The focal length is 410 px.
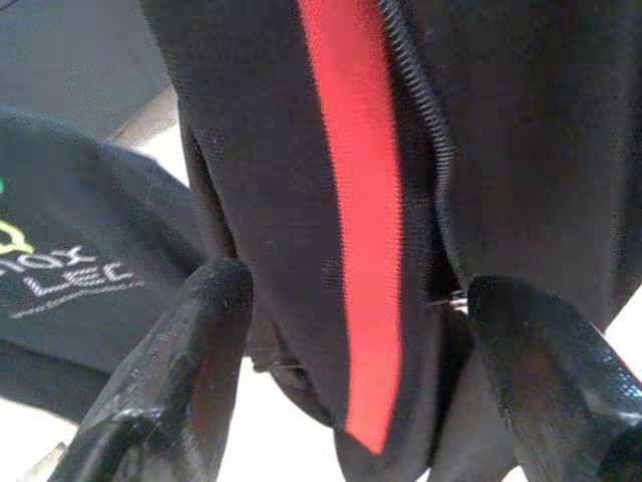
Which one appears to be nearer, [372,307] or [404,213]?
[404,213]

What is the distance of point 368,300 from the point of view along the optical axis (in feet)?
0.393

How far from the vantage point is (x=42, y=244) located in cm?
34.4

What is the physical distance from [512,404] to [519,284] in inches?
0.97

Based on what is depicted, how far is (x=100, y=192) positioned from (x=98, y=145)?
0.128 ft

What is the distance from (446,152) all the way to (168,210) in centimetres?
28.1

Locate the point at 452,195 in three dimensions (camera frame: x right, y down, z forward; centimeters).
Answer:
(3.2, -1.2, 10.1)

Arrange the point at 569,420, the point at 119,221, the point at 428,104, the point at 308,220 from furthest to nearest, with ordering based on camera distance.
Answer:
the point at 119,221 > the point at 308,220 > the point at 428,104 > the point at 569,420

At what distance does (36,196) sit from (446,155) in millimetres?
309

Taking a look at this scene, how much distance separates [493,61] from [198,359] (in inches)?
3.22

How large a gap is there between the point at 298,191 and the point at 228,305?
39 millimetres

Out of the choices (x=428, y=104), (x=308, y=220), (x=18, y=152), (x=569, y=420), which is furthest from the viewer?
(x=18, y=152)

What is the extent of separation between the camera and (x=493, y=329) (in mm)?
89

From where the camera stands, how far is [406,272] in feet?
0.364

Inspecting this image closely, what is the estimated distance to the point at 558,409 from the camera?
0.205 feet

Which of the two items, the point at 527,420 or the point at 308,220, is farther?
the point at 308,220

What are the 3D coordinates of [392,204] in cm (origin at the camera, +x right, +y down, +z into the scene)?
(1.7, -0.9, 10.0)

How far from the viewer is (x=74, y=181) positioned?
0.934ft

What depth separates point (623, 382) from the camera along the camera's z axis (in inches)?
2.32

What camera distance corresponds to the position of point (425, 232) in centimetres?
10.6

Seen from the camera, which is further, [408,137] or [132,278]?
[132,278]

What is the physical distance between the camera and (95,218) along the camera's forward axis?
31.5cm

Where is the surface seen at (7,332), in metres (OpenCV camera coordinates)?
(-0.362, 0.104, 0.457)
